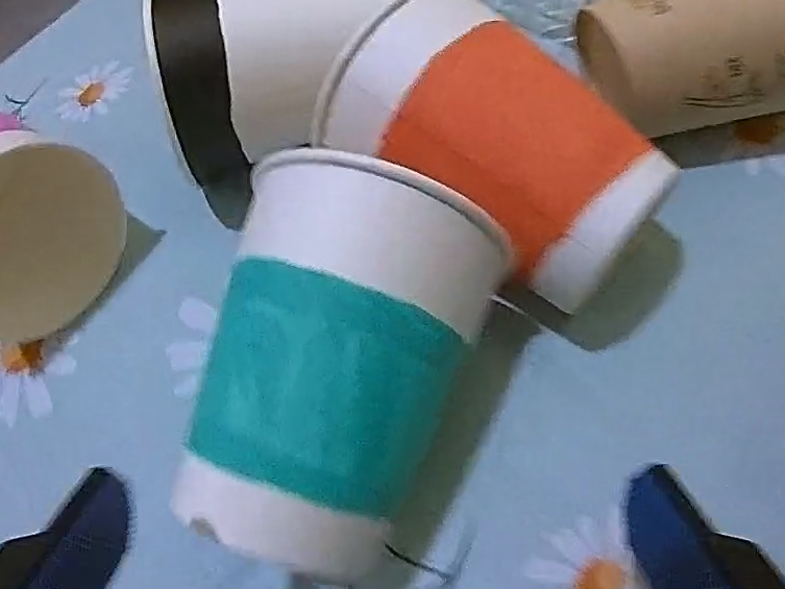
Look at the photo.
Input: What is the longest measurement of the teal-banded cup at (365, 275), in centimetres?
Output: End to end, the teal-banded cup at (365, 275) spans about 9.3 centimetres.
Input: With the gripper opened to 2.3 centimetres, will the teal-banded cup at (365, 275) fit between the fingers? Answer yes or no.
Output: No
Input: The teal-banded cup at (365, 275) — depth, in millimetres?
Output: The camera sees the teal-banded cup at (365, 275) at a depth of 141 millimetres.
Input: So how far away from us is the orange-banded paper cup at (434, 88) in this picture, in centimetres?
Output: In this image, the depth of the orange-banded paper cup at (434, 88) is roughly 16.7 centimetres.
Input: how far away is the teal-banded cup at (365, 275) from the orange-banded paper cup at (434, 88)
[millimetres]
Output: distance from the orange-banded paper cup at (434, 88) to the teal-banded cup at (365, 275) is roughly 61 millimetres
